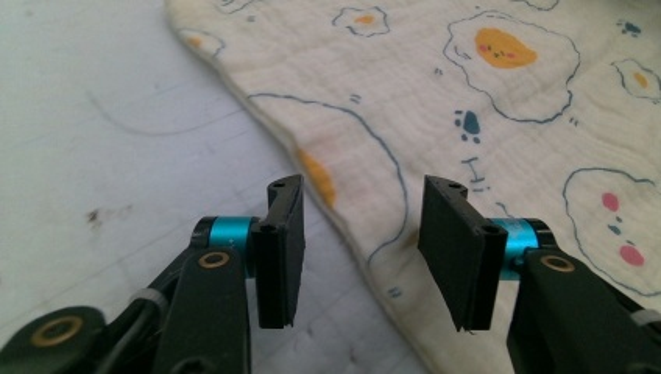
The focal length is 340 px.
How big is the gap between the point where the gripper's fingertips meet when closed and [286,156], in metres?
0.035

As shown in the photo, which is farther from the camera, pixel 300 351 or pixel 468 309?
pixel 300 351

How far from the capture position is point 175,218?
4.30 inches

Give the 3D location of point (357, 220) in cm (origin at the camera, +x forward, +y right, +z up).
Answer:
(11.7, 0.9, -1.2)

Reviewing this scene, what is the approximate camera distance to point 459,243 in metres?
0.076

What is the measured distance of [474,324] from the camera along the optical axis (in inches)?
2.82

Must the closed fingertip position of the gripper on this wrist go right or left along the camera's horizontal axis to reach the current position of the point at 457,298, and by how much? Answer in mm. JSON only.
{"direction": "right", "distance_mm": 19}

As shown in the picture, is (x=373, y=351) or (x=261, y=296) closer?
(x=261, y=296)

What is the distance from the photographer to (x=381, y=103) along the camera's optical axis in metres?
0.148

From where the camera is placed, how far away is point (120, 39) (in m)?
0.148

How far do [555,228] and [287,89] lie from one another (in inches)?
4.71

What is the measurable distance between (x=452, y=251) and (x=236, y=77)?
11.5cm

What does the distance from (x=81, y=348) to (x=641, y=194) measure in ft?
0.630

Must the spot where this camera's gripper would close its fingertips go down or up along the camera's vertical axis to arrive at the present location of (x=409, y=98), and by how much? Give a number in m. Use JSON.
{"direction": "up", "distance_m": 0.047}

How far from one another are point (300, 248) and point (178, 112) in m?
0.082

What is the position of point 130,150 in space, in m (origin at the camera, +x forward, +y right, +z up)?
(0.120, -0.071, 0.013)

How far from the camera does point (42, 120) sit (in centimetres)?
12.1

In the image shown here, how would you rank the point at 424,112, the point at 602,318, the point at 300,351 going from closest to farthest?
the point at 602,318, the point at 300,351, the point at 424,112

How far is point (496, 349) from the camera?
9.1 cm

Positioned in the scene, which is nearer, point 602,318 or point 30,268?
point 602,318

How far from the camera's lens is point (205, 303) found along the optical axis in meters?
0.057

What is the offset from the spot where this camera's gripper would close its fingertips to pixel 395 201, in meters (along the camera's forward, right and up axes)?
(0.010, 0.014, 0.002)

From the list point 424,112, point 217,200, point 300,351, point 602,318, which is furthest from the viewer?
point 424,112

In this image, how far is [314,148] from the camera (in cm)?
13.1

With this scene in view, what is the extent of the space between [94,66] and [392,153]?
4.99 inches

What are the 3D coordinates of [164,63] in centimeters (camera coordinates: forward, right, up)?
(14.4, -7.1, 5.3)

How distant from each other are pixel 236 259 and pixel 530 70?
180 mm
